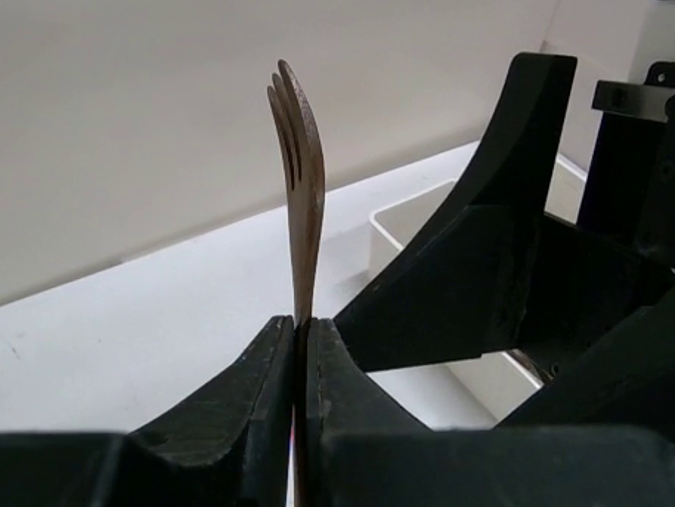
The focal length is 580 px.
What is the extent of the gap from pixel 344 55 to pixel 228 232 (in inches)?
9.78

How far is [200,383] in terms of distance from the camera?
55.9 centimetres

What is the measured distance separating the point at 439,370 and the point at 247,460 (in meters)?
0.558

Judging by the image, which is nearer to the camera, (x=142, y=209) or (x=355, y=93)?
(x=142, y=209)

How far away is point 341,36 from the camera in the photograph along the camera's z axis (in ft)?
2.081

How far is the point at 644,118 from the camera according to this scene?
0.562 feet

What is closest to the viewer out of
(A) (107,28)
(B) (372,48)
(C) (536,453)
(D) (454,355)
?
(C) (536,453)

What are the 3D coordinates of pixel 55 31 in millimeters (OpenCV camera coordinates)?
(-224, -176, 454)

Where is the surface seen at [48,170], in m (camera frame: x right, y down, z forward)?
(-0.269, -0.077, 0.528)

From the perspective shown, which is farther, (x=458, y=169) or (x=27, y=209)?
(x=458, y=169)

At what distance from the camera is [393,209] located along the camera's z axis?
637 millimetres

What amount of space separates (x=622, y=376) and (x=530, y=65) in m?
0.109

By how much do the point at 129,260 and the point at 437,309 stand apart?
54.6 centimetres

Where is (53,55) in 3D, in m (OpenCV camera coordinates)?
(-0.231, -0.161, 0.465)

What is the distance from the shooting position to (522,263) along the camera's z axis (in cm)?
19.3

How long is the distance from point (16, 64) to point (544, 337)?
1.480 ft

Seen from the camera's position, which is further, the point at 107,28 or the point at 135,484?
the point at 107,28

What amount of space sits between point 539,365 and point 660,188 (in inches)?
2.78

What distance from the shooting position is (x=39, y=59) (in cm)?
46.0

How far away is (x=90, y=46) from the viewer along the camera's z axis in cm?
47.9

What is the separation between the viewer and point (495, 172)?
17.8cm

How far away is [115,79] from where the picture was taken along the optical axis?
1.675 feet

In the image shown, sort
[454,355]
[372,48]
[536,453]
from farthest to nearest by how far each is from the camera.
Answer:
[372,48] > [454,355] > [536,453]
